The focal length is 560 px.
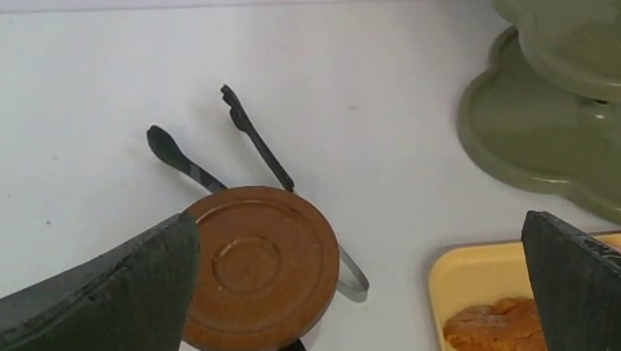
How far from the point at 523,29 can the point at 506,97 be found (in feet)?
0.45

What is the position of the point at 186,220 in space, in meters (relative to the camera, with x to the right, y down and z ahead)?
(-0.031, 0.011, 0.146)

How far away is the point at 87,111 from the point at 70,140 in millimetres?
37

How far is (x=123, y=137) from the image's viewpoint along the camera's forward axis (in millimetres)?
529

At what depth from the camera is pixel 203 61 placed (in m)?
0.59

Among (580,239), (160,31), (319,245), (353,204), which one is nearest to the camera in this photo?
(580,239)

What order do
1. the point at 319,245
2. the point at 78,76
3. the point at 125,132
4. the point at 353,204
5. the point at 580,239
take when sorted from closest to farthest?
the point at 580,239
the point at 319,245
the point at 353,204
the point at 125,132
the point at 78,76

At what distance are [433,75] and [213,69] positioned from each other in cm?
23.0

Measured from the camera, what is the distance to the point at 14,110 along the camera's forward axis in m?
0.55

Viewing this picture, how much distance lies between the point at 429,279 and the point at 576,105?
0.25 m

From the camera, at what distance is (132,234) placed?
18.26 inches

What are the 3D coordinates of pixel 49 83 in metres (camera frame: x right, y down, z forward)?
(-0.257, -0.092, 0.575)

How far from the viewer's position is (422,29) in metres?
0.63

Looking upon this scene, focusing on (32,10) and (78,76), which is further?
(32,10)

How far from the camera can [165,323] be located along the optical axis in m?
0.13

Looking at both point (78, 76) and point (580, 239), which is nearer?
point (580, 239)

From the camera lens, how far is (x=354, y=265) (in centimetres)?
43.4

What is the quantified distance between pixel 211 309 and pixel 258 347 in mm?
36

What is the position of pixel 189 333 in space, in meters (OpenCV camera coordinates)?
(-0.064, 0.085, 0.308)

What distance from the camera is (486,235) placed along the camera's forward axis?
453 millimetres

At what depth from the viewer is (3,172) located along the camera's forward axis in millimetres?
506
